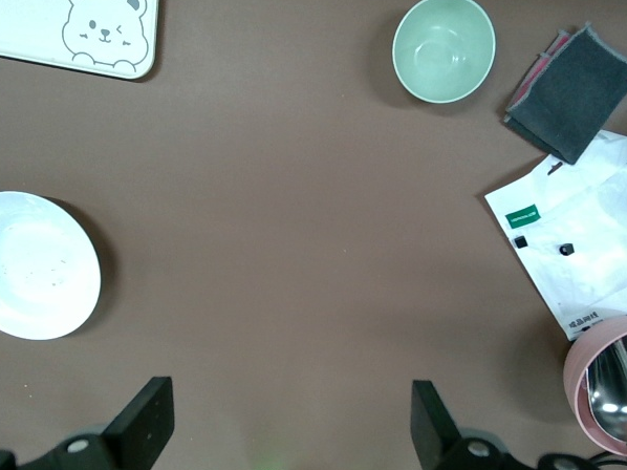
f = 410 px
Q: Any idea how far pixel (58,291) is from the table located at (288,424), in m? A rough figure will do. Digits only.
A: 0.41
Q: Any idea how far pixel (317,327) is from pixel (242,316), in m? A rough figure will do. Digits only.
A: 0.11
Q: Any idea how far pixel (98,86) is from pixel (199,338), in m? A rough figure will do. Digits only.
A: 0.39
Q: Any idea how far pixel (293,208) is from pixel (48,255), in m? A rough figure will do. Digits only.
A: 0.37
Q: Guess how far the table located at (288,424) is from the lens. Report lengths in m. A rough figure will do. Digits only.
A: 0.65
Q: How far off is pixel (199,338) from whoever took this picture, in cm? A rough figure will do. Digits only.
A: 63
